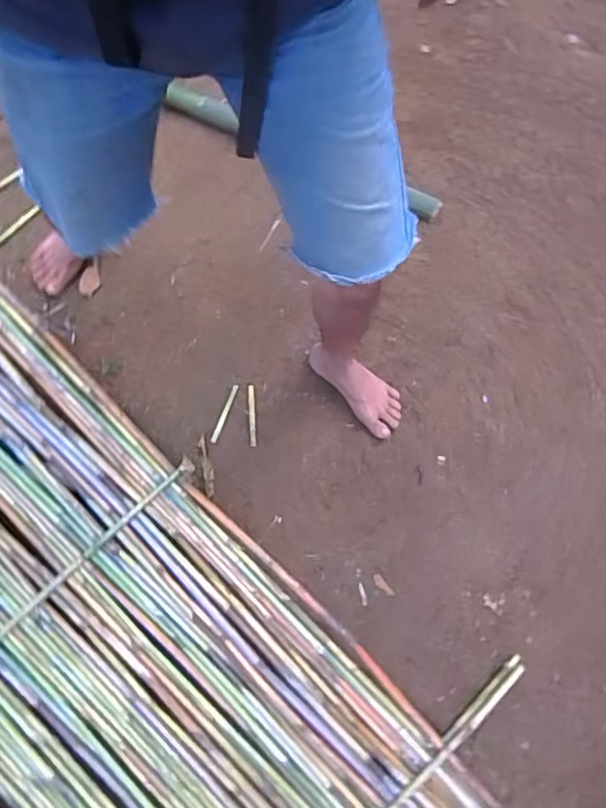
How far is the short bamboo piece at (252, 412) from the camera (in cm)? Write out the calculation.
Opposite edges: (251, 384), (253, 447)
Actual size ~ 13.2 cm
Size in the image = sqrt((253 - 251)**2 + (447 - 384)**2) = 63 px
Focal length ~ 560 px
Distance = focal length * actual size / size in the image = 560 * 13.2 / 63 = 117.3 cm
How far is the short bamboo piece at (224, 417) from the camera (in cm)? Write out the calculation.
Opposite edges: (236, 384), (212, 444)
Actual size ~ 13.4 cm
Size in the image = sqrt((236 - 212)**2 + (444 - 384)**2) = 65 px
Distance = focal length * actual size / size in the image = 560 * 13.4 / 65 = 115.4 cm
